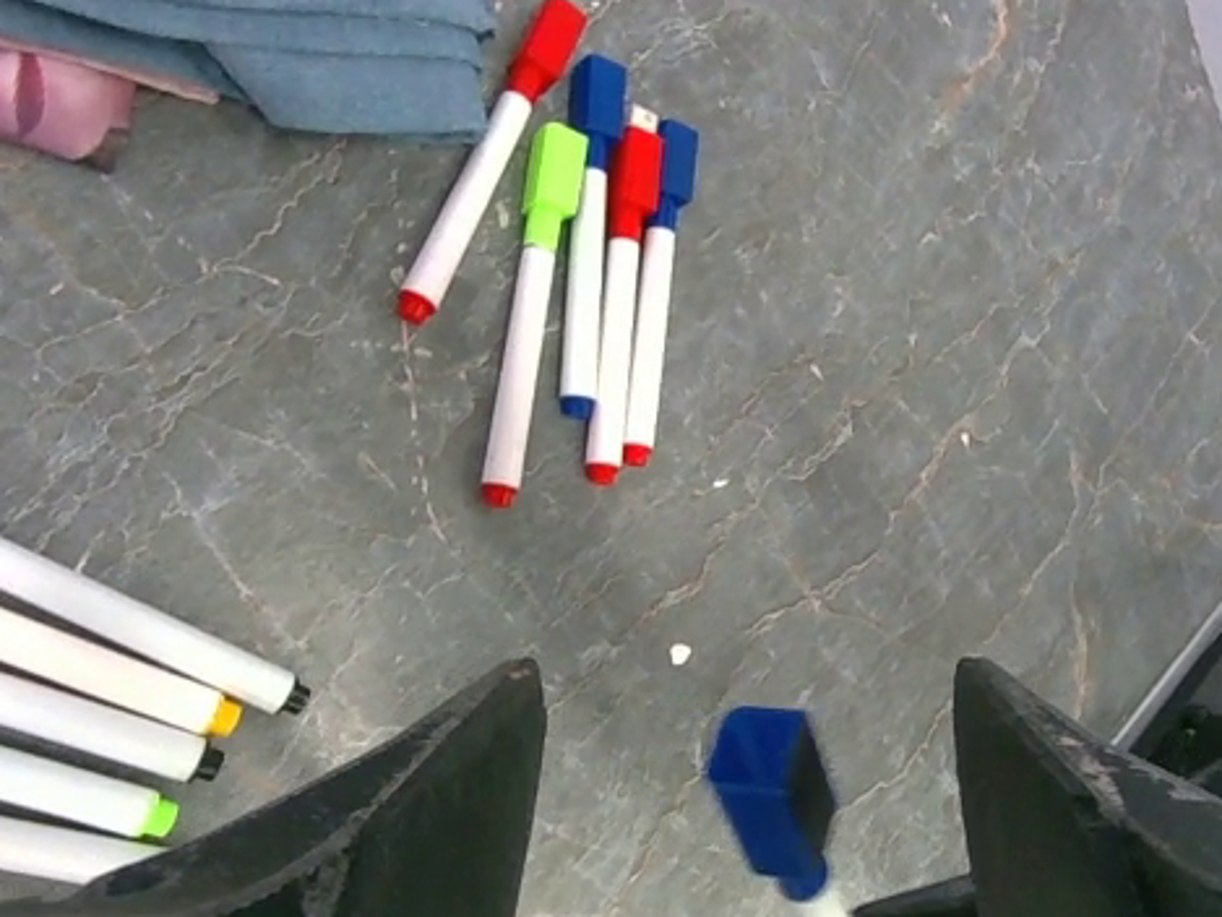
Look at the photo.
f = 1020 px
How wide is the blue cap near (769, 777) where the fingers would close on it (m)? 0.015
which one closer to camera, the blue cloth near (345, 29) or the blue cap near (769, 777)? blue cap
